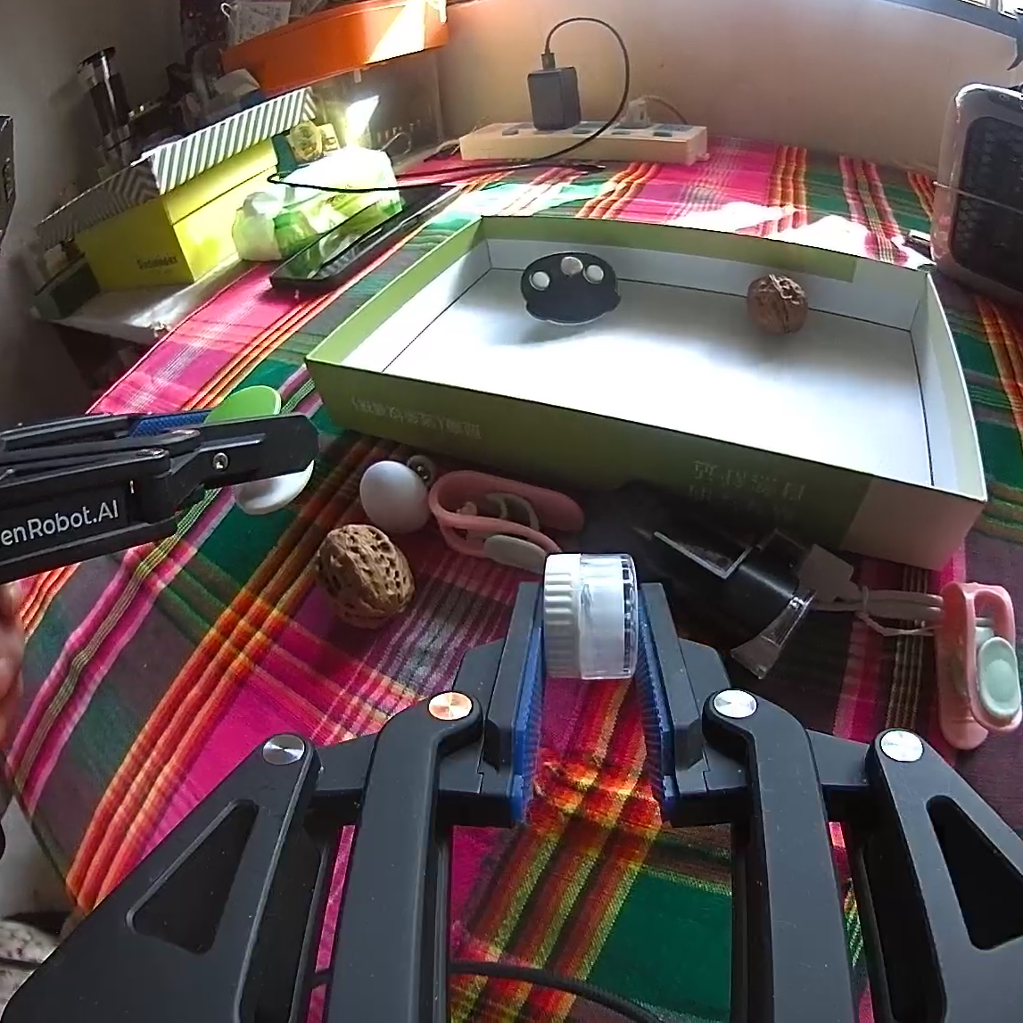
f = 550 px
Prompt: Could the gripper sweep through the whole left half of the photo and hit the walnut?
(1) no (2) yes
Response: (1)

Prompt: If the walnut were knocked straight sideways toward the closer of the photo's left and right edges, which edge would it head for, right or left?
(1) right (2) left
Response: (1)

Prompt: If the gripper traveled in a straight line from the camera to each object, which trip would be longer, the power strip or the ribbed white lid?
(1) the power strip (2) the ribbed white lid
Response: (1)

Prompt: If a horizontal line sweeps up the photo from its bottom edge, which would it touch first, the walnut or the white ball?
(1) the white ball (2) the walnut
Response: (1)

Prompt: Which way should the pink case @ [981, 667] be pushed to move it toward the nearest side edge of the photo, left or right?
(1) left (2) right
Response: (2)

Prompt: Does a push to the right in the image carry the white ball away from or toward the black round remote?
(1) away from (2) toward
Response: (2)

